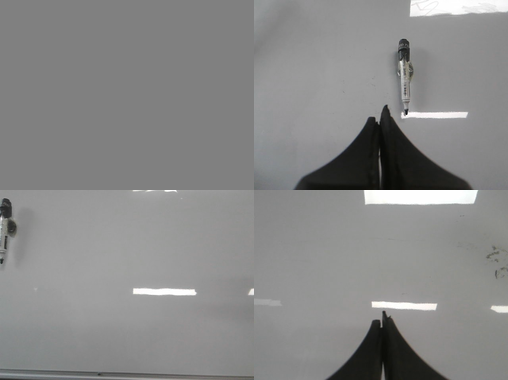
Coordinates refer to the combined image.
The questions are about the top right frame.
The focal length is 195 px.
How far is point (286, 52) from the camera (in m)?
0.387
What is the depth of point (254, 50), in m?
0.392
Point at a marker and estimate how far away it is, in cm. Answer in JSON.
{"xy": [405, 77], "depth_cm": 34.4}
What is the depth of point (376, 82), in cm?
36.6
